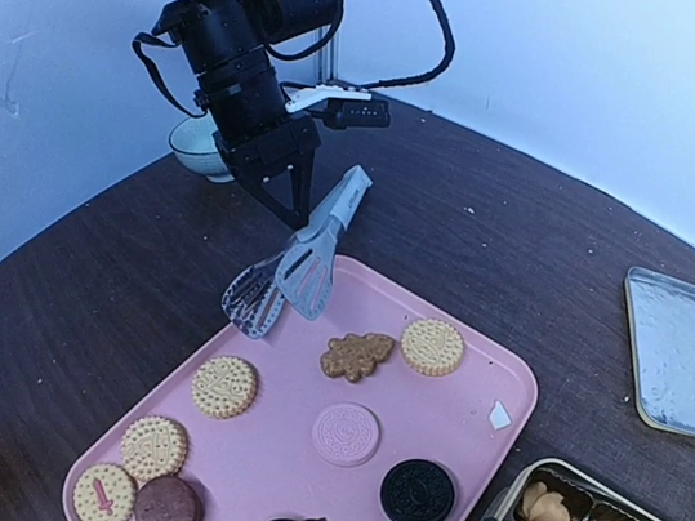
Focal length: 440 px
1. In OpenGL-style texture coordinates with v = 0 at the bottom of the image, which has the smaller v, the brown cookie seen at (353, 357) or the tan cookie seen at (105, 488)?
the tan cookie
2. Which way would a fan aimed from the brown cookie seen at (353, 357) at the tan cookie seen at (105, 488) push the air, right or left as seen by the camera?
left
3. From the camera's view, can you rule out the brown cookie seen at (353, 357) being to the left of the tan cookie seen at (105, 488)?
yes
